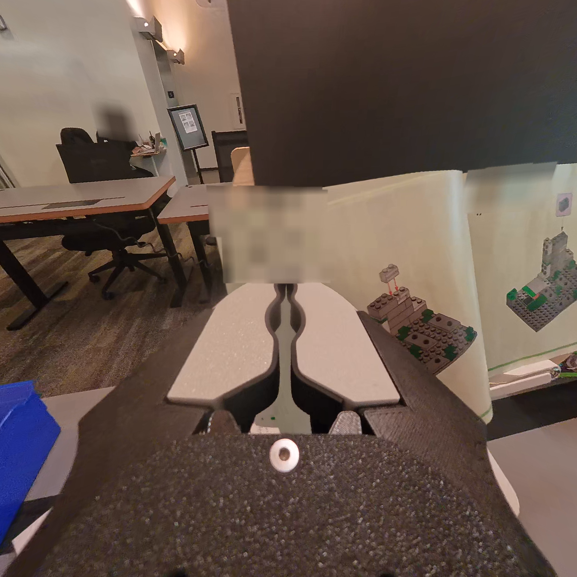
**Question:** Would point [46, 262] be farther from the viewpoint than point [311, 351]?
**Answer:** yes

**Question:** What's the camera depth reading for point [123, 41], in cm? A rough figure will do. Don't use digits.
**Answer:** two hundred ninety-five centimetres

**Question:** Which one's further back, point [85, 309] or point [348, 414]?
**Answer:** point [85, 309]

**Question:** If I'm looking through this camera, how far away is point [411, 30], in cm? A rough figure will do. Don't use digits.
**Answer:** sixteen centimetres

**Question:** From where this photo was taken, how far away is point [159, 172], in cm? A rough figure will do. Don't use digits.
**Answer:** three hundred seventy-three centimetres

